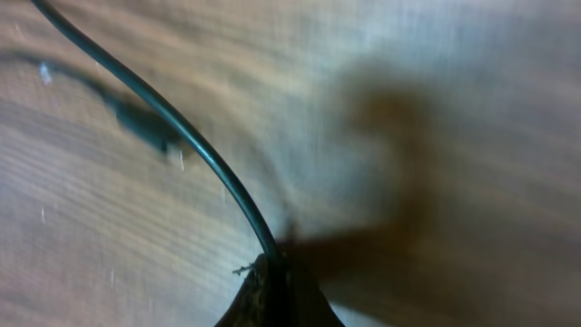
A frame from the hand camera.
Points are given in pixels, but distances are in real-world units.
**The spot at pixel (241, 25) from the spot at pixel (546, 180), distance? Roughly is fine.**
0.09 m

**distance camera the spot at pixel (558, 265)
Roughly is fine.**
0.07 m

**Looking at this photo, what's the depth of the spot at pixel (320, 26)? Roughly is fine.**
0.08 m

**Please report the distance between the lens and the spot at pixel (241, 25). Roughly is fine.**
0.09 m

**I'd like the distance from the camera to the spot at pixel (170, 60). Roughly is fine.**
0.10 m

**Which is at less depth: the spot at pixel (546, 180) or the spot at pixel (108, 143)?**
the spot at pixel (546, 180)

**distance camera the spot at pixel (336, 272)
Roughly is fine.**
0.09 m

